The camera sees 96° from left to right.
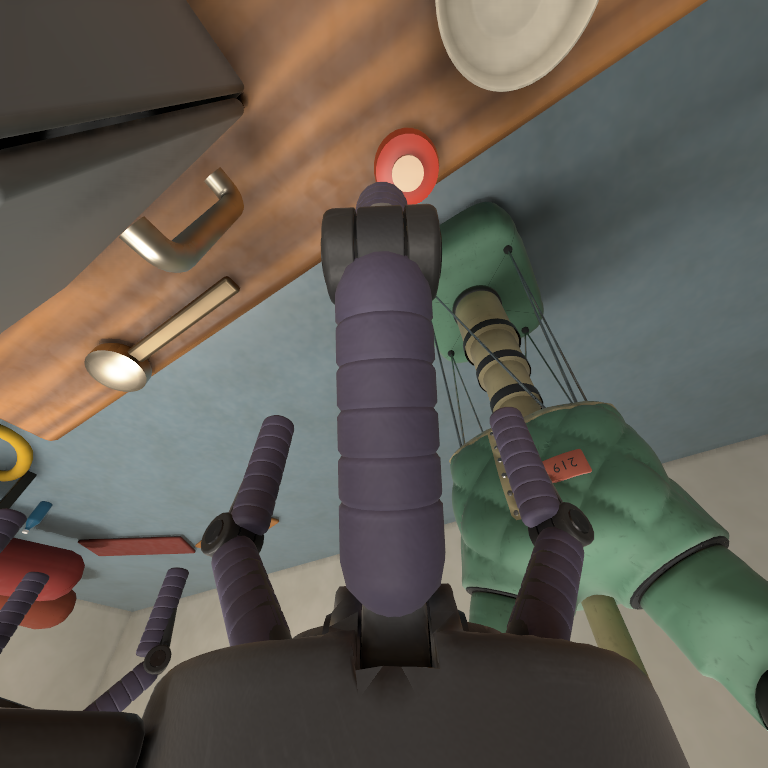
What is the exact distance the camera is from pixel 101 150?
132 millimetres

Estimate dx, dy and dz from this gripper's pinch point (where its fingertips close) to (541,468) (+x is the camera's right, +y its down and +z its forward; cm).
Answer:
(5.5, 3.6, -0.9)

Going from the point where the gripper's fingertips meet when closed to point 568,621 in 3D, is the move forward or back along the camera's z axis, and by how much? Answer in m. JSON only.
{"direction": "back", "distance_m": 0.047}

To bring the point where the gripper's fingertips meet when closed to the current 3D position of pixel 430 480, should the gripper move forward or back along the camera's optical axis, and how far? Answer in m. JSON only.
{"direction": "back", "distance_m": 0.091}

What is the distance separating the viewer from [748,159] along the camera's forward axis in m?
1.118

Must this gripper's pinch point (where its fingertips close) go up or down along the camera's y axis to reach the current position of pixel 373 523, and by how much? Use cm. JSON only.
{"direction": "down", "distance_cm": 2.2}

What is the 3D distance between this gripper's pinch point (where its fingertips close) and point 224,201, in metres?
0.195

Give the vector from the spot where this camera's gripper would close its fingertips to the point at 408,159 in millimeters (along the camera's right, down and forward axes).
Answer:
(19, -186, 159)

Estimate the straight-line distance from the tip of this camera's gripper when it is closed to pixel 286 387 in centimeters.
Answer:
172.9

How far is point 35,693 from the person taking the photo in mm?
3545

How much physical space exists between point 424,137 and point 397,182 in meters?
0.040

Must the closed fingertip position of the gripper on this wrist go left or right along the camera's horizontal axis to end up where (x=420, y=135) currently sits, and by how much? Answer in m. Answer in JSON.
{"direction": "right", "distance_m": 0.029}

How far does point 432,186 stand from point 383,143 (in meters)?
0.055

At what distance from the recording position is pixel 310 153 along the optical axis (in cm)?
31.1

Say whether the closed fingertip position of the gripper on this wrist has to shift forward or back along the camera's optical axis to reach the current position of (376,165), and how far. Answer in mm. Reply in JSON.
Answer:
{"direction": "forward", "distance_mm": 168}

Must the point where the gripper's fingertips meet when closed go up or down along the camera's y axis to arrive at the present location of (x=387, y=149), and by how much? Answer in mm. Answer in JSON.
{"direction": "up", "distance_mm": 195}

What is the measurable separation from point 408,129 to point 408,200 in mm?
54

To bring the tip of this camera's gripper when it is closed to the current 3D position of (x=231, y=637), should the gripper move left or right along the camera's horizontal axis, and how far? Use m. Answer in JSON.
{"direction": "left", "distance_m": 0.040}

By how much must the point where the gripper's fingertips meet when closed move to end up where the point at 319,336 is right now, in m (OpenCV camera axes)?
(-0.298, -0.212, 1.436)

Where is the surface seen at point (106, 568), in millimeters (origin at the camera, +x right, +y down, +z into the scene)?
(-2805, 1865, 3456)
